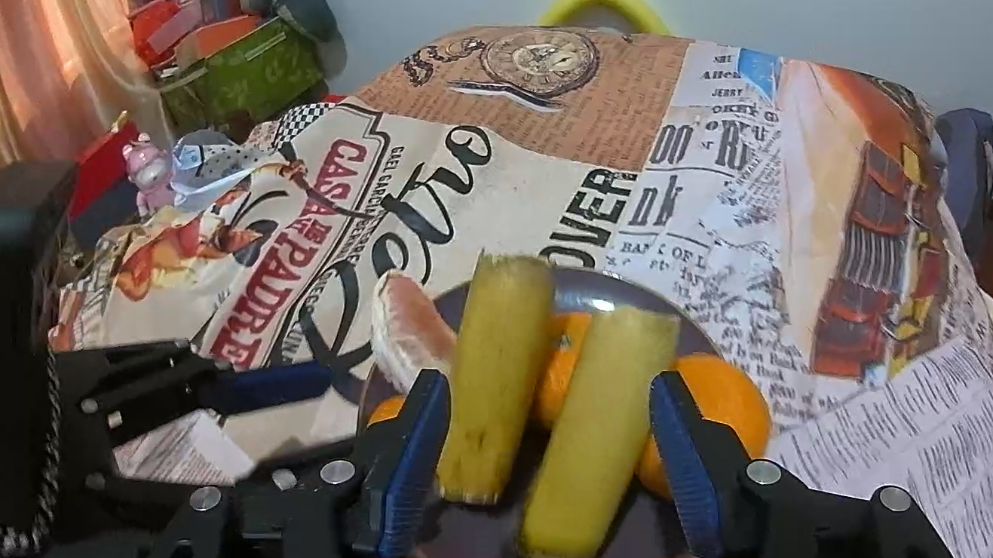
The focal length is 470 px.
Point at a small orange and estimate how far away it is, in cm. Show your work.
Pixel: (570, 326)
Edge pixels: (537, 420), (573, 312)
Size in pixels = sqrt((573 - 537)^2 + (420 - 312)^2) = 114 px
Physical size ≈ 5.4 cm
Distance = focal length * physical size / size in pixels = 470 * 5.4 / 114 = 22.3 cm
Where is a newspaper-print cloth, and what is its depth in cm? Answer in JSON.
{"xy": [771, 193], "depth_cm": 32.5}
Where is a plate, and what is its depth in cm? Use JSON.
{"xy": [470, 541], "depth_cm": 18.1}
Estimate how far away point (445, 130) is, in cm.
42.1
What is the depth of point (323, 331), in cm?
28.2
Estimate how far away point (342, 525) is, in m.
0.062
